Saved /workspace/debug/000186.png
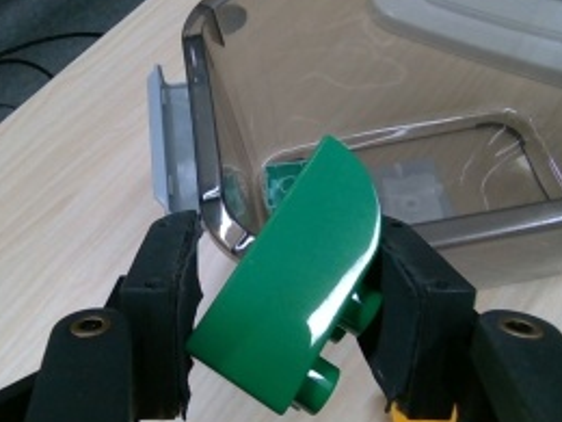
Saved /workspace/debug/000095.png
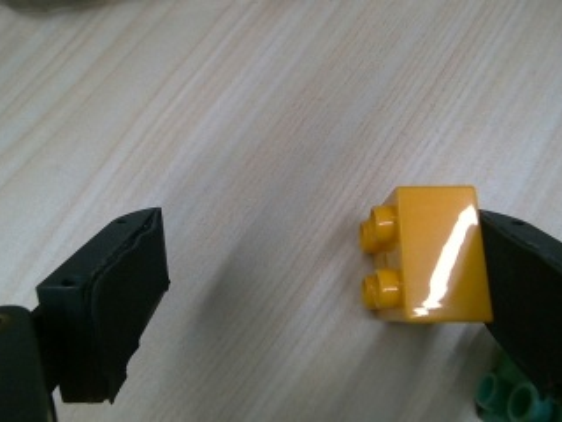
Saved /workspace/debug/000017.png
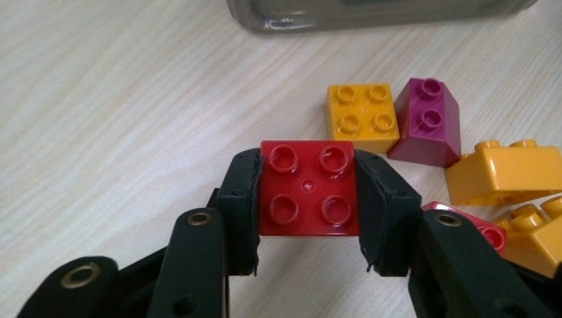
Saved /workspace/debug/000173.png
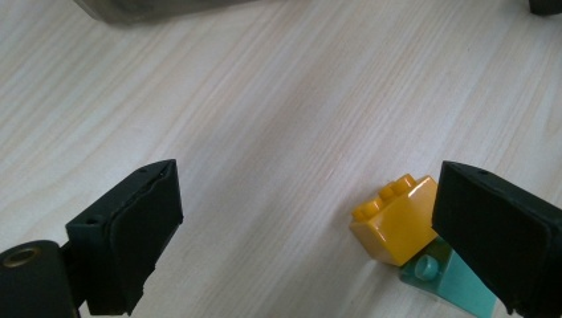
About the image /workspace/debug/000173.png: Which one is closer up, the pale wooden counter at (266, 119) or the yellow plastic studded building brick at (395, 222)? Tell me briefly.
the yellow plastic studded building brick
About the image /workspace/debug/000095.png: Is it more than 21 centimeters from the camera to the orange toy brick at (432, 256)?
No
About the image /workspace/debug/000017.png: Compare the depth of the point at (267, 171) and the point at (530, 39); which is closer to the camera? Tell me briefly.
Should be the point at (267, 171).
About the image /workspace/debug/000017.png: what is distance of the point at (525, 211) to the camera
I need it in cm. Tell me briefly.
Its depth is about 13.1 centimeters.
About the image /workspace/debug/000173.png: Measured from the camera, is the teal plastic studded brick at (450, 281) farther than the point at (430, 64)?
No
